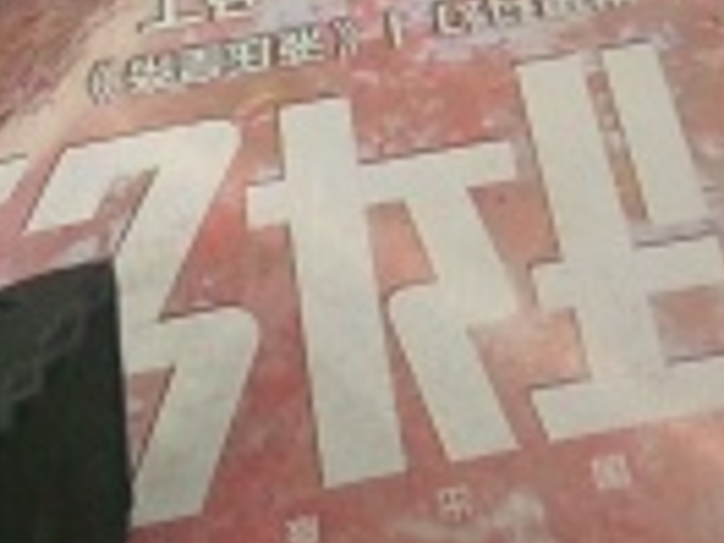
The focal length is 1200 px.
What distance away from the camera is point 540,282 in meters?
0.096

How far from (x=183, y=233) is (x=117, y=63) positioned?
0.025 meters

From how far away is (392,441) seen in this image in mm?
90

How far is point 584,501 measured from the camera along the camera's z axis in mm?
96

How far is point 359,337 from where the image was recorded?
0.313ft

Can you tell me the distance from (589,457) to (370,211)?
0.027 meters

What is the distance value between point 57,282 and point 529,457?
3.8cm

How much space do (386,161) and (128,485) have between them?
3.5 cm

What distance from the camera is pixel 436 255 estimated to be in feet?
0.322

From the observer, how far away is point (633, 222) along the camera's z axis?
0.097m

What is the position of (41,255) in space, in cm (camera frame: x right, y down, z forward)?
(-2.8, -0.1, 10.5)

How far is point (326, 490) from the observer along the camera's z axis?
0.313 feet

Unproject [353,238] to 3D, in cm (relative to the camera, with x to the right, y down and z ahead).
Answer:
(-0.1, -0.3, 10.0)

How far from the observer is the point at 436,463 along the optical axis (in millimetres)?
90

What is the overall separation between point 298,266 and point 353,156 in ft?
0.039

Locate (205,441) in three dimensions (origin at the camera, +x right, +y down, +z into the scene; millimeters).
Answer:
(-12, 13, 93)

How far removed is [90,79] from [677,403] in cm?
6.4

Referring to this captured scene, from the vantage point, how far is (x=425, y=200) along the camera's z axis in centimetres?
10.1
